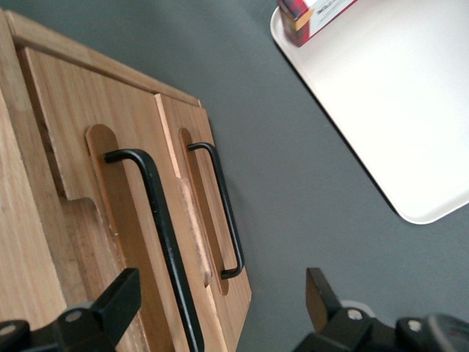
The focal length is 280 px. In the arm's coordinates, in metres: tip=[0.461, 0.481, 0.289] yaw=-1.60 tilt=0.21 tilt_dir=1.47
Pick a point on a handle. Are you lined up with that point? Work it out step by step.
Handle: pixel (231, 273)
Where the gripper would land: (273, 187)
Offset right in the picture ≈ -0.038 m
Offset up in the picture ≈ -0.085 m
Picture right, in the arm's axes = (cos(yaw), sin(yaw)) = (cos(-1.60), sin(-1.60)) = (-0.029, -1.000)
Picture up, in the arm's axes = (-sin(yaw), cos(yaw)) = (1.000, -0.029)
Move = offset right · picture right + offset up · picture up = -0.038 · (-0.029, -1.000) + (-0.085) · (1.000, -0.029) = (-0.084, 0.040) m
New position = tip + move = (0.461, 0.481) + (-0.084, 0.040) = (0.377, 0.521) m
Distance to move = √((-0.084)² + 0.040²) = 0.093 m
Lined up (within 0.02 m)? 0.093 ≥ 0.02, so no
